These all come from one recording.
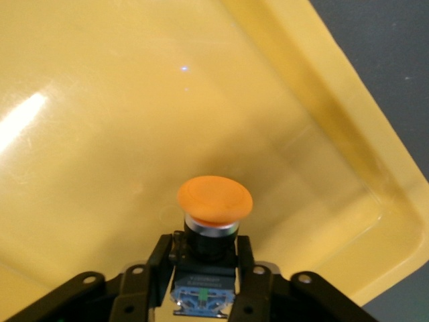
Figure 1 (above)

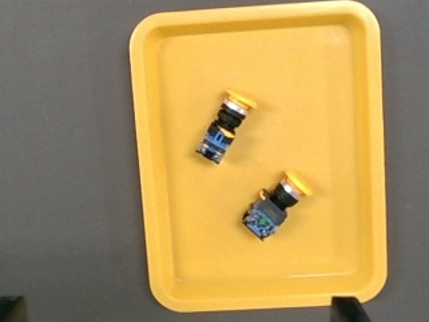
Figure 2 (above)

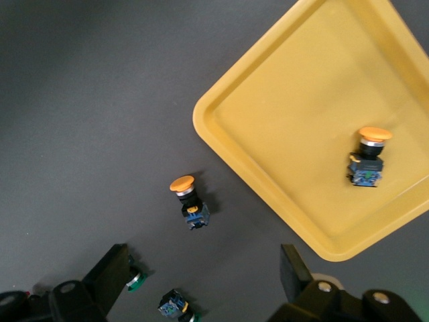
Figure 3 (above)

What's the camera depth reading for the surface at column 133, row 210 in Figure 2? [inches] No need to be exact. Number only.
24
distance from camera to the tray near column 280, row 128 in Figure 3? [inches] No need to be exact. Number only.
15
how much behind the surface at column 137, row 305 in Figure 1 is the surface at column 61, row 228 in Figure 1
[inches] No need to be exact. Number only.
3
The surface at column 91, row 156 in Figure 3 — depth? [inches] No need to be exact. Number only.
16
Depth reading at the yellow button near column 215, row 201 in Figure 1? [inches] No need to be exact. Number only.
5
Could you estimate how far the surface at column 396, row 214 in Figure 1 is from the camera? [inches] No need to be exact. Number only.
7
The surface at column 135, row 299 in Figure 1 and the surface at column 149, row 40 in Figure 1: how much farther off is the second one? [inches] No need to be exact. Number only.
2
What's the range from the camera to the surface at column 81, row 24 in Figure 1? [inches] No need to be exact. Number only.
5
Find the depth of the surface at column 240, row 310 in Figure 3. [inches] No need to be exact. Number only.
20
